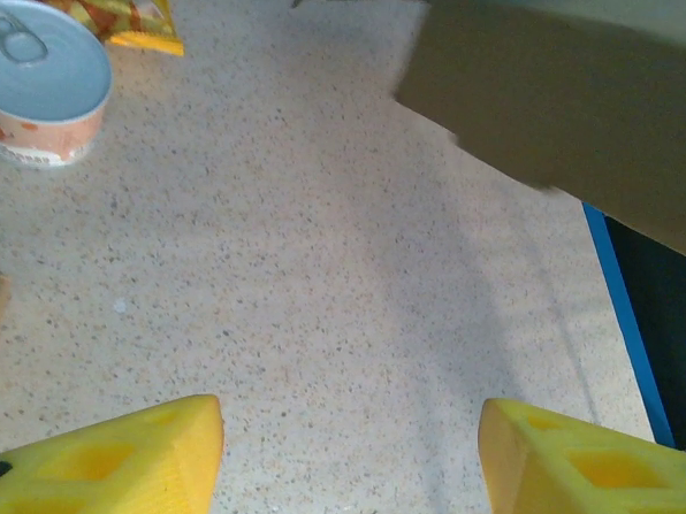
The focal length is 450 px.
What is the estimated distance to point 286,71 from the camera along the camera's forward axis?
1.389 feet

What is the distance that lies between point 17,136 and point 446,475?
41.0 cm

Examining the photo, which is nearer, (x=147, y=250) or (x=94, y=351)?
(x=94, y=351)

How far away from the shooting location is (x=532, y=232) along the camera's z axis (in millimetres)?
580

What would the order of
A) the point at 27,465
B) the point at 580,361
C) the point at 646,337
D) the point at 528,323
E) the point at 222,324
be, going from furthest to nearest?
1. the point at 646,337
2. the point at 580,361
3. the point at 528,323
4. the point at 222,324
5. the point at 27,465

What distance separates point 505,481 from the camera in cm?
7.9

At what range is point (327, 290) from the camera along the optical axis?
0.383m

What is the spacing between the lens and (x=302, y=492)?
32.4 centimetres

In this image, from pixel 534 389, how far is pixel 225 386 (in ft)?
1.159

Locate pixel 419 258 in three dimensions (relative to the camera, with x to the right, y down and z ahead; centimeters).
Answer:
(7.7, 0.1, 45.3)

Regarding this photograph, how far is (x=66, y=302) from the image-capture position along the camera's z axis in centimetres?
27.5

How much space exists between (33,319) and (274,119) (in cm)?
24.4

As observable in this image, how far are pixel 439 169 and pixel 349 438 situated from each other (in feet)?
1.005

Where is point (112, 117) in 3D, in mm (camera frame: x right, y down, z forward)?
(-166, -100, 321)

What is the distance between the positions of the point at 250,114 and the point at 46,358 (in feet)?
0.793

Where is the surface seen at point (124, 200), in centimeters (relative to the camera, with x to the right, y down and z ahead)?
(-15.2, -3.9, 31.1)

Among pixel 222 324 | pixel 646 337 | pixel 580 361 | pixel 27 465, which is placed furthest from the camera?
pixel 646 337

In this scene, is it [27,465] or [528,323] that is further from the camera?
[528,323]

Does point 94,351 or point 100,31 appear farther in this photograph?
point 100,31

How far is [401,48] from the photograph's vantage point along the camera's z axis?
1.746ft

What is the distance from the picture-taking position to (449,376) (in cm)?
43.3

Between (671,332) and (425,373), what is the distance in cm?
47.1

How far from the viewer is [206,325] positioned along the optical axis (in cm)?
31.9
